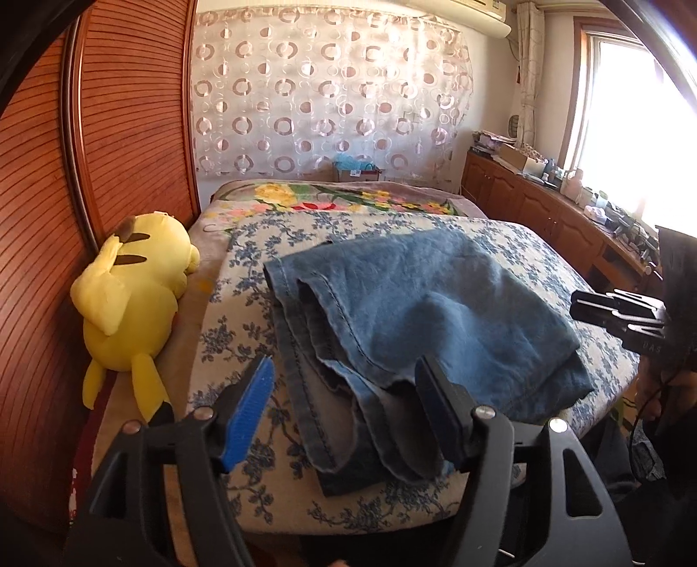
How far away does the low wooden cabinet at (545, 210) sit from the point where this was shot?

Depth: 131.6 centimetres.

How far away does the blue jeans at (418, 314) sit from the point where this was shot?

Depth: 23.3 centimetres.

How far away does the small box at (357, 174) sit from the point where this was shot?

Depth: 187.3 centimetres.

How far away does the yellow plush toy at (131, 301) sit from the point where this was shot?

Depth: 39.1 centimetres.

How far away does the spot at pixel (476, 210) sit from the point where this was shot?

Depth: 142.8 centimetres.

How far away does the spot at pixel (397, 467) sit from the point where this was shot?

Depth: 13.1 centimetres.

